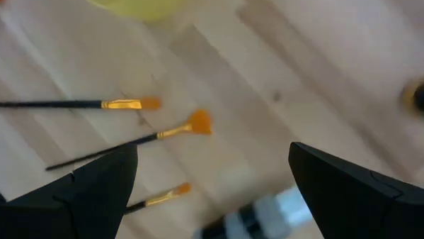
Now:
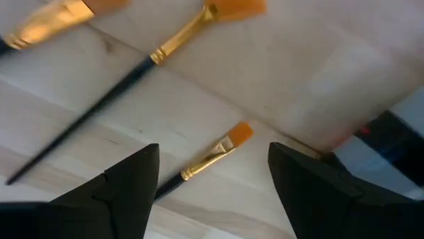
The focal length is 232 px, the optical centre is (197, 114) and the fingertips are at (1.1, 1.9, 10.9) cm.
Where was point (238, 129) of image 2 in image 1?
[184, 185]
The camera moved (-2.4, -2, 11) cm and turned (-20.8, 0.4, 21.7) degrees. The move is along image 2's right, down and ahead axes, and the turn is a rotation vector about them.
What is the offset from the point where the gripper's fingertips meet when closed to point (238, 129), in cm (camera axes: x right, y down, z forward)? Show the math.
Match in image 1: (184, 185)
Lens distortion: small
With the camera's turn undone = (184, 185) rotated by (20.8, -0.4, -21.7) degrees = (194, 101)
Parallax in x = 194 − 238 = -44 px
Pixels from centre = 194 − 197 = -3 px
Depth = (focal length × move right − pixels from centre × move ahead) / parallax = (232 × (-2.4) − (-3) × 11) / (-44) = (-556.8 − (-33)) / (-44) = -523.8 / (-44) = 11.9 cm
Right of the camera = (x − centre x) × depth / focal length = (238 − 197) × 11.9 / 232 = 2.1 cm
Down from the camera = (y − centre y) × depth / focal length = (129 − 114) × 11.9 / 232 = 0.8 cm
Offset = (right, down, depth) − fingertips = (2.1, 0.8, 11.9) − (1.1, 1.9, 10.9) = (1.0, -1.1, 1.0) cm
If I closed now, would that point be between the fingertips? maybe
